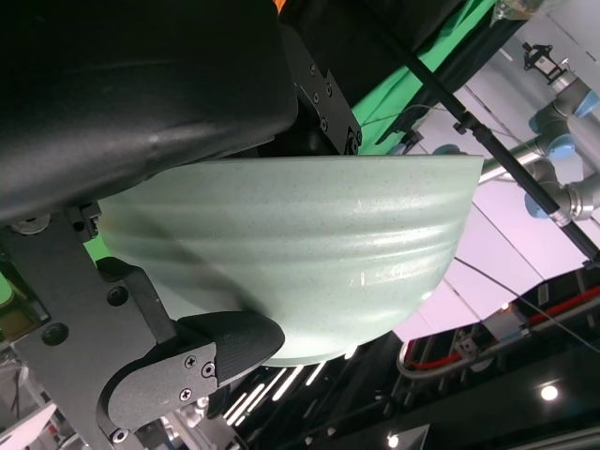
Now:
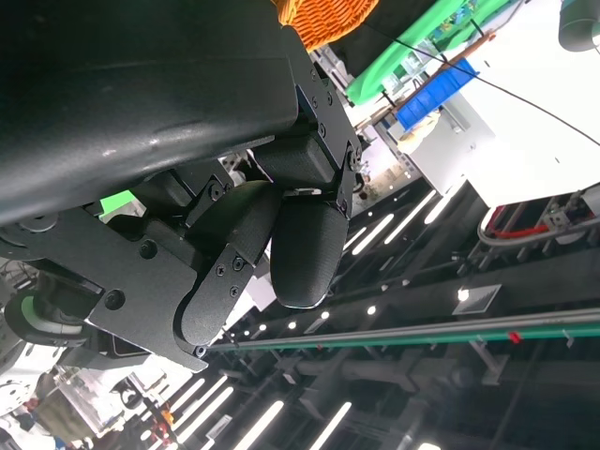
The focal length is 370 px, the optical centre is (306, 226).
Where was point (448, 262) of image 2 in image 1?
[372, 402]
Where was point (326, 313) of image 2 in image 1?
out of view
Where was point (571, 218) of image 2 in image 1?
[478, 344]
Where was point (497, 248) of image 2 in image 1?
[418, 382]
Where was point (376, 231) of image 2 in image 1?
[296, 372]
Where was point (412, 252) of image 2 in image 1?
[335, 394]
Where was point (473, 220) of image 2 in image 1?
[391, 355]
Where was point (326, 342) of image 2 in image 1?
out of view
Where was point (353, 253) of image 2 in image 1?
[274, 399]
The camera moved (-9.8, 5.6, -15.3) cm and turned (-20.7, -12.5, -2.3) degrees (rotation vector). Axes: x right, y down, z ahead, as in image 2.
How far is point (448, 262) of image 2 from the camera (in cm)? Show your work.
Same point in image 1: (372, 402)
Lens distortion: small
With the camera's turn undone = (372, 402) rotated by (20.7, 12.5, 2.3) degrees = (445, 266)
Parallax in y = 266 - 262 = 4 px, too small to triangulate
Estimated depth ≈ 486.3 cm
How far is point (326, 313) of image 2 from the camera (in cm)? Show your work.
Same point in image 1: out of view, so can't triangulate
Estimated depth ≈ 600.0 cm
